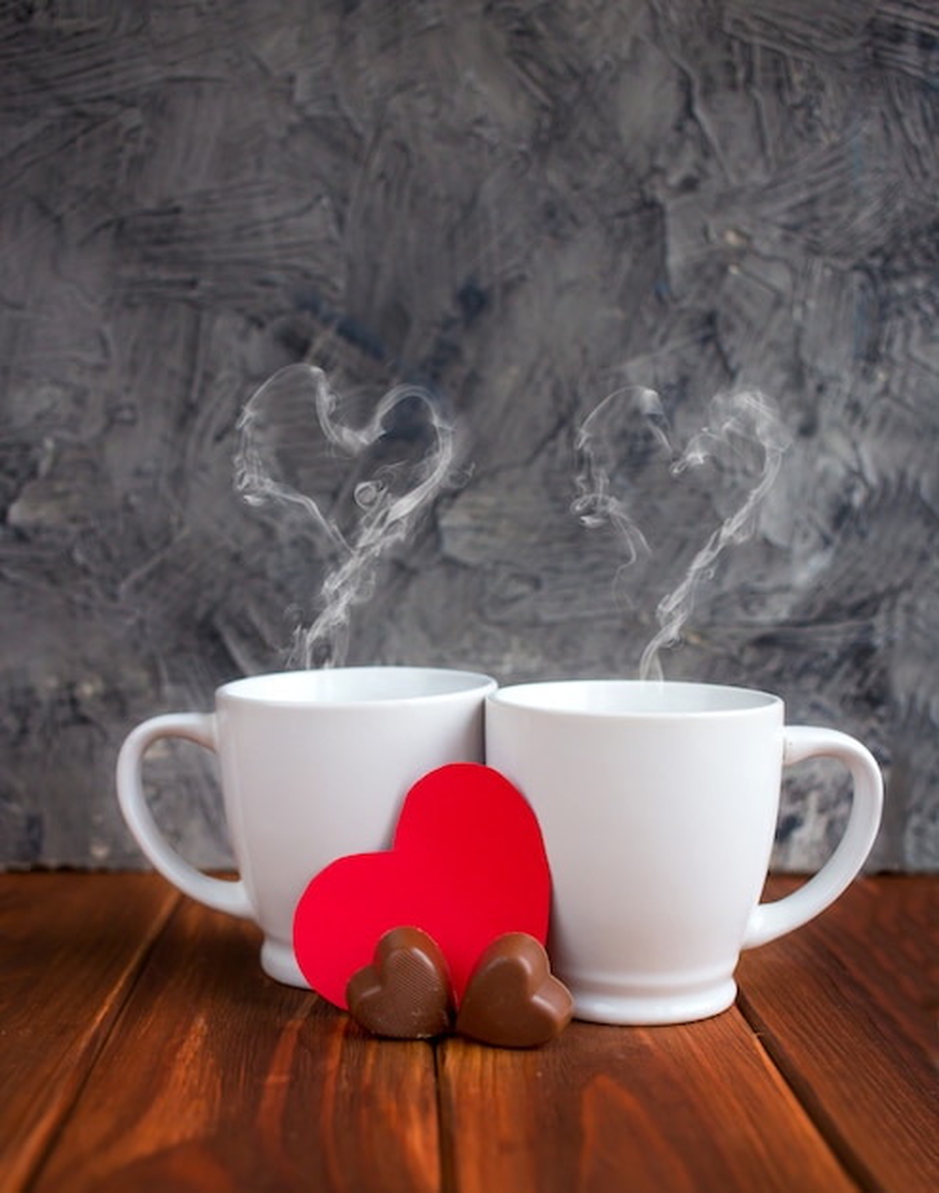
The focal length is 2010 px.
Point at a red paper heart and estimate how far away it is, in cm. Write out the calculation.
Position in the image: (431, 881)
Edge pixels: (298, 961), (536, 820)
Size in pixels = √((536 − 298)² + (961 − 820)²) = 277 px
True size ≈ 7.8 cm
Depth = focal length × true size / size in pixels = 2010 × 7.8 / 277 = 56.6 cm
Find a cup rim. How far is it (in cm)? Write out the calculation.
Position in the image: (631, 700)
Edge pixels: (486, 700), (779, 700)
Size in pixels = 779 − 486 = 293 px
True size ≈ 9.0 cm
Depth = focal length × true size / size in pixels = 2010 × 9.0 / 293 = 61.7 cm
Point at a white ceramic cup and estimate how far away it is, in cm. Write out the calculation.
Position in the image: (665, 833)
Edge pixels: (600, 681), (734, 997)
Size in pixels = √((734 − 600)² + (997 − 681)²) = 343 px
True size ≈ 9.5 cm
Depth = focal length × true size / size in pixels = 2010 × 9.5 / 343 = 55.7 cm
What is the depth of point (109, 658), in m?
0.707
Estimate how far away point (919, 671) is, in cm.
71.1
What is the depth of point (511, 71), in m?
0.693
